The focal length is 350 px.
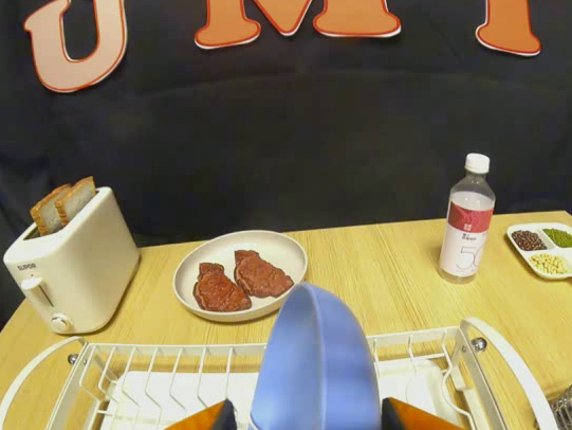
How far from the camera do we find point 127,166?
2.127 feet

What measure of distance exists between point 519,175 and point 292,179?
0.480 m

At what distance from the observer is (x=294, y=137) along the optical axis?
610 millimetres

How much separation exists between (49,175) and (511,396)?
932 millimetres

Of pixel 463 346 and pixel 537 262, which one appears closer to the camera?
pixel 463 346

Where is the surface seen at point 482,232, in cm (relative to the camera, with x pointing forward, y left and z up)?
(38.5, -24.5, -1.7)

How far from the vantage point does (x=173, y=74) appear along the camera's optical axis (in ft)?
1.816

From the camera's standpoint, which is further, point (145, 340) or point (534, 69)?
point (534, 69)

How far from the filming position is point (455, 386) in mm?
269

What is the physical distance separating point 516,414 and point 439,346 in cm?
12.4

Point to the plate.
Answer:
[310, 422]

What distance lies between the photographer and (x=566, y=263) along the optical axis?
1.322 feet

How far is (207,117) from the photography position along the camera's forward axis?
0.596 m

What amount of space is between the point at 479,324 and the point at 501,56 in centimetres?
58.0

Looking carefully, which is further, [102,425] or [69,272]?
[69,272]

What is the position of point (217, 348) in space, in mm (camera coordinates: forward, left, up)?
(297, 66, -141)

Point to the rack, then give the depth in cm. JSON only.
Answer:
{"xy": [126, 379], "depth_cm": 32.1}

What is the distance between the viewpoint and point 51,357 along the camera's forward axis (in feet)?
1.184

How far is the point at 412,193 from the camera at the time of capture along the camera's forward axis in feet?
2.136
